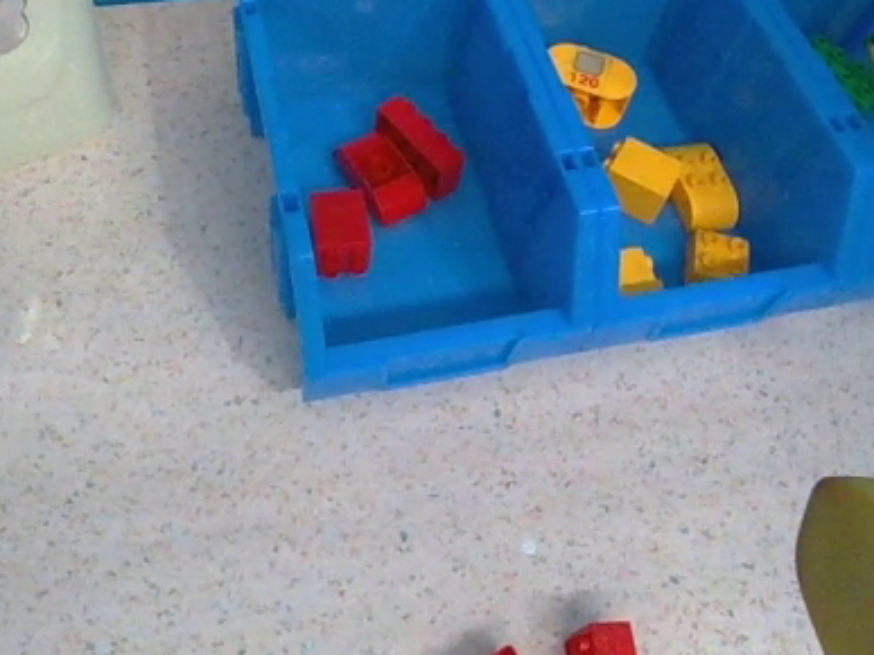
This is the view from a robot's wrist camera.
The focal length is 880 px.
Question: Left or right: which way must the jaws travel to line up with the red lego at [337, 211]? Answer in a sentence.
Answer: The lateral correction needed for the red lego at [337, 211] is to the left.

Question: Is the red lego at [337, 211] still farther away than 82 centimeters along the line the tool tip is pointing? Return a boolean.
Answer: false

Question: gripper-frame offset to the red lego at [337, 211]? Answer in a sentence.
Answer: Go 1.3 centimeters to the left, 16.6 centimeters down and 38.6 centimeters forward.

